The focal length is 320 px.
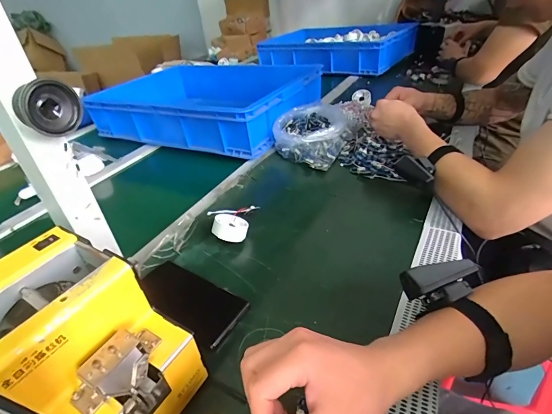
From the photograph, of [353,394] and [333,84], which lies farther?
[333,84]

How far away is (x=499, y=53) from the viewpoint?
979mm

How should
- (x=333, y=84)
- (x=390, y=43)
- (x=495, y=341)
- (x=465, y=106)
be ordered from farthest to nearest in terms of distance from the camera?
(x=333, y=84)
(x=390, y=43)
(x=465, y=106)
(x=495, y=341)

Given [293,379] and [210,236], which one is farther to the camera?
[210,236]

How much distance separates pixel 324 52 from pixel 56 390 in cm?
131.1

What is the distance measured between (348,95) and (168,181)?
0.699 meters

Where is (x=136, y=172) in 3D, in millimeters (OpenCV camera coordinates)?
(-403, -99, 934)

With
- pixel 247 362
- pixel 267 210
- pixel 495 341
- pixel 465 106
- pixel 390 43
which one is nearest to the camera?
pixel 247 362

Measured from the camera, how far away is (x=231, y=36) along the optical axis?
1879 millimetres

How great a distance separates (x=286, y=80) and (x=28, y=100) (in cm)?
84.3

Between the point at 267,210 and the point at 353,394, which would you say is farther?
the point at 267,210

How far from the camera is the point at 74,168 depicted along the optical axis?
368 millimetres

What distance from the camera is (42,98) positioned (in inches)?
12.54

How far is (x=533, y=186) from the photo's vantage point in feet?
1.431

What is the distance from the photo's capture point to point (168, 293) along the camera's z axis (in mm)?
444

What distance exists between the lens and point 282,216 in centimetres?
57.0

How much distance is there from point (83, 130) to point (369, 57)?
1.009 metres

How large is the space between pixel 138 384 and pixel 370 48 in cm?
122.9

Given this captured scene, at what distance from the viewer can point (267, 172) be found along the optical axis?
2.267ft

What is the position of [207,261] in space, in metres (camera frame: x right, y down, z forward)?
(-0.104, 0.083, 0.488)

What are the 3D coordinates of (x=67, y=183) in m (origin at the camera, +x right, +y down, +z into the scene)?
(-0.237, -0.026, 0.366)

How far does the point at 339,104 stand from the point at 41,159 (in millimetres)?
803

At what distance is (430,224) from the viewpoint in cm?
50.9
